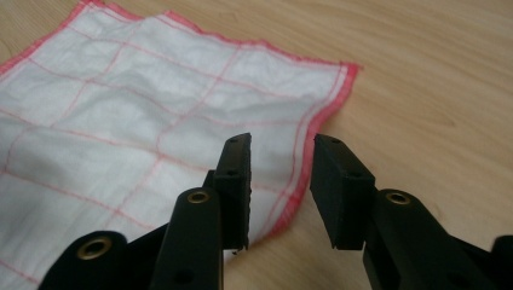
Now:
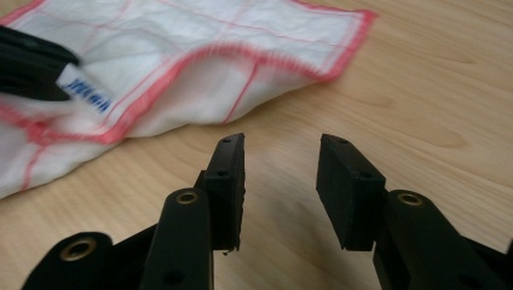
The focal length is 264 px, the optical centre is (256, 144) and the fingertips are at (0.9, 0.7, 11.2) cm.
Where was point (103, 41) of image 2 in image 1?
[91, 101]
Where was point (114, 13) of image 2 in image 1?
[103, 66]
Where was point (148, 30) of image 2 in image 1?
[135, 89]
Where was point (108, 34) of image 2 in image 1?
[96, 90]
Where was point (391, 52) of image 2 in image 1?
[374, 111]
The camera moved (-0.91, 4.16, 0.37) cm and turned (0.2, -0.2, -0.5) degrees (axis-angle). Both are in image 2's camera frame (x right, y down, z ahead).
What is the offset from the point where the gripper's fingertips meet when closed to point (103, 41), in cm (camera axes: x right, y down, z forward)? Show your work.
Match in image 1: (91, 101)
Lens distortion: small
Corrected for the turn = (91, 101) rotated by (-0.2, 0.2, 0.5) degrees = (93, 101)
Parallax in y = 101 - 41 = 60 px
Pixels from centre = 101 - 144 = -43 px
Depth = (focal length × move down - pixels from centre × move ahead) / parallax = (264 × 4.16 - (-43) × 0.37) / 60 = (1098.24 - (-15.91)) / 60 = 1114.15 / 60 = 18.6 cm
Right of the camera = (x - centre x) × depth / focal length = (103 - 256) × 18.6 / 264 = -10.8 cm
Down from the camera = (y - centre y) × depth / focal length = (41 - 144) × 18.6 / 264 = -7.3 cm
From the fingertips = (right, down, depth) - fingertips = (-10.8, -7.3, 18.6) - (0.9, 0.7, 11.2) = (-11.7, -8.0, 7.4) cm
Would the fingertips close on that exact spot? no
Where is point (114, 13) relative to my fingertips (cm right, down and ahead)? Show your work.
Match in image 1: (103, 66)
Lens distortion: small
Corrected for the turn = (103, 66) rotated by (-0.2, 0.2, 0.5) degrees = (105, 66)
Parallax in y = 66 - 13 = 53 px
Pixels from centre = 66 - 144 = -78 px
Depth = (focal length × move down - pixels from centre × move ahead) / parallax = (264 × 4.16 - (-78) × 0.37) / 53 = (1098.24 - (-28.86)) / 53 = 1127.1 / 53 = 21.3 cm
Right of the camera ≈ -11.6 cm
Down from the camera ≈ -10.7 cm
From the fingertips = (right, down, depth) - fingertips = (-11.6, -10.7, 21.3) - (0.9, 0.7, 11.2) = (-12.5, -11.4, 10.1) cm
Would the fingertips close on that exact spot? no
